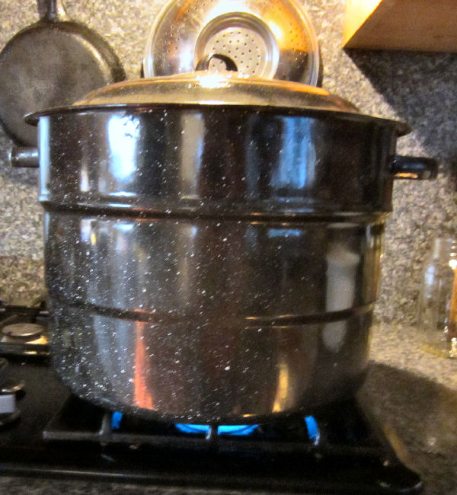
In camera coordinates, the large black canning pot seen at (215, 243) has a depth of 64.8 centimeters.
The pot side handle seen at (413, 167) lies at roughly 72.1 centimeters from the camera.
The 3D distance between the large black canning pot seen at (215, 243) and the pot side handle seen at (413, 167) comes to 21.9 centimeters.
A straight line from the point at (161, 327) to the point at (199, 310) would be 4.0 centimeters long.
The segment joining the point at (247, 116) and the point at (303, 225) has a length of 11.0 centimeters.
